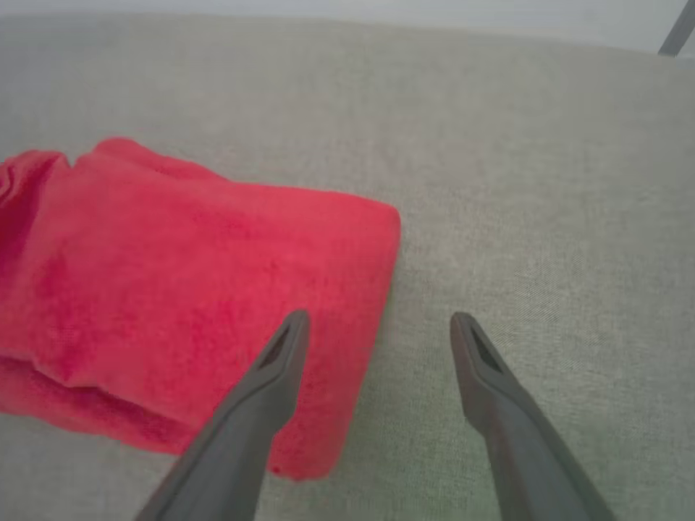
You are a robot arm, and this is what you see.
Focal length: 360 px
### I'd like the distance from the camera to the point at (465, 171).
Roughly 212 millimetres

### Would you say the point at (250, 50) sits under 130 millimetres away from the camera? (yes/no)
No

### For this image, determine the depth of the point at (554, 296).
Roughly 172 millimetres

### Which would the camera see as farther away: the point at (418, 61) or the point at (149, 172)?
The point at (418, 61)

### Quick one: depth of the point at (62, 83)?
Roughly 311 millimetres

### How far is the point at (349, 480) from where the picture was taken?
Roughly 150 millimetres

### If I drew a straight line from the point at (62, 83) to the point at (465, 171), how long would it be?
Roughly 342 millimetres

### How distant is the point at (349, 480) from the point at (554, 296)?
Roughly 129 millimetres

